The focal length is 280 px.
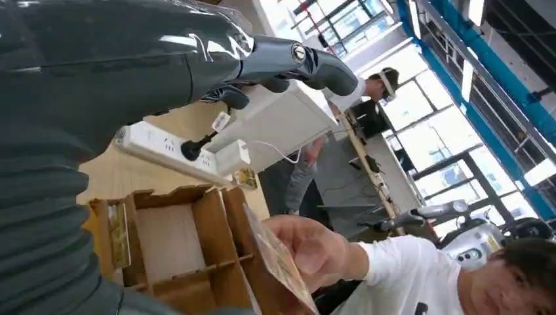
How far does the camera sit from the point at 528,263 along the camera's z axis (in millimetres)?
620

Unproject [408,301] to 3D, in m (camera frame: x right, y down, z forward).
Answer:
(0.316, 0.356, 0.719)

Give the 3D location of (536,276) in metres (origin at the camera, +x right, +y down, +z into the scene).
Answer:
(0.540, 0.245, 0.603)

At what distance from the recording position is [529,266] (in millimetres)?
617

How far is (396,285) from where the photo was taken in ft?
2.43

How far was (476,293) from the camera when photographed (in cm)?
68.1

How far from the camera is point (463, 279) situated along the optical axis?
73.0 centimetres

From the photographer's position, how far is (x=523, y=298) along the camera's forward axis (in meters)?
0.61

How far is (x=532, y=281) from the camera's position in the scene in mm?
606

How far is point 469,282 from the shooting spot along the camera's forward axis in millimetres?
706

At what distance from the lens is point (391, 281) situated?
0.74m
